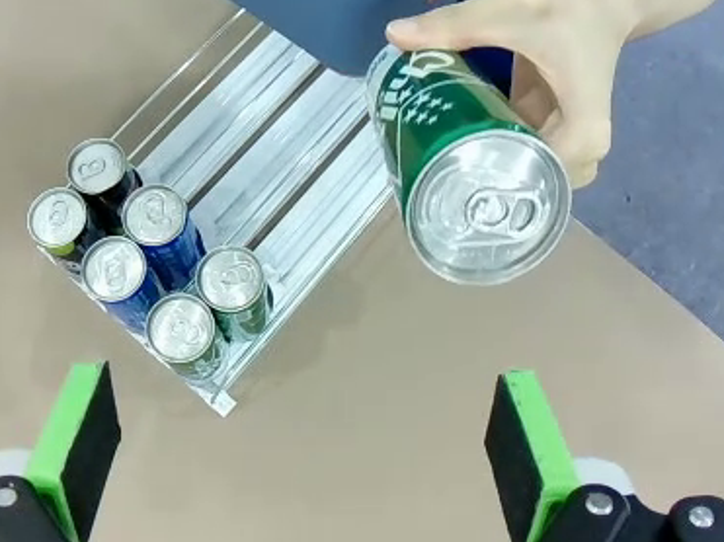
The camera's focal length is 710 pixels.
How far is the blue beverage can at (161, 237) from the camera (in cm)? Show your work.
True size ≈ 4.4 cm
Edge pixels: (143, 250), (190, 218)
Size in the image = √((190 − 143)² + (250 − 218)²) = 57 px
Depth = focal length × true size / size in the image = 710 × 4.4 / 57 = 54.8 cm
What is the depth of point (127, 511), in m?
0.584
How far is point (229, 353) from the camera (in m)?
0.618
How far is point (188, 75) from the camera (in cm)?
75.2
